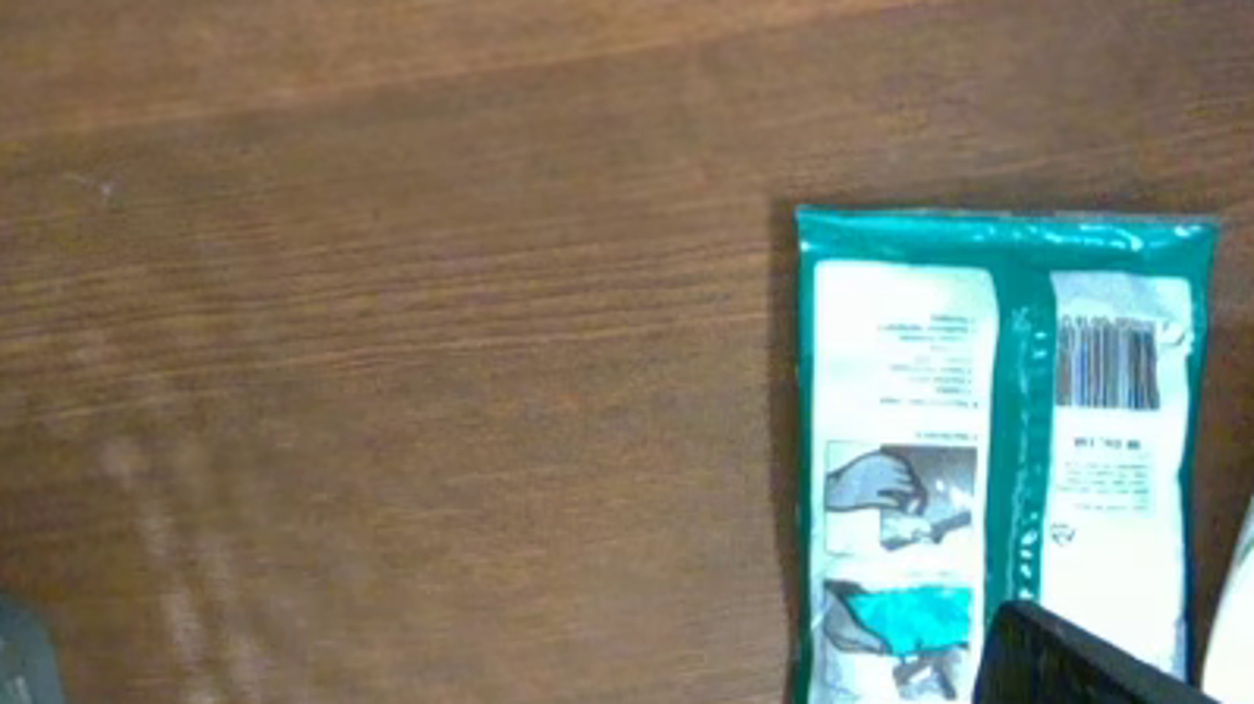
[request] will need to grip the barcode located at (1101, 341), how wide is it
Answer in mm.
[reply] roughly 33 mm
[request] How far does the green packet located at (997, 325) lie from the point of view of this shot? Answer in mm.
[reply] I'd say 346 mm.
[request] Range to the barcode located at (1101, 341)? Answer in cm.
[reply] It's about 34.4 cm away.
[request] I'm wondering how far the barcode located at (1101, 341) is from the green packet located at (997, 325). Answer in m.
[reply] Just about 0.035 m.
